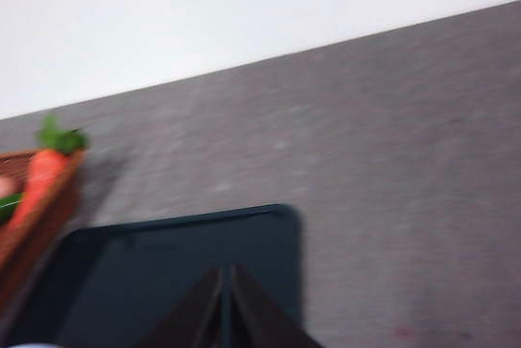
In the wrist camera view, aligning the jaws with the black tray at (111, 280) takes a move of 107 millimetres to the left and 171 millimetres down.
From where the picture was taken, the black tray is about 411 millimetres away.
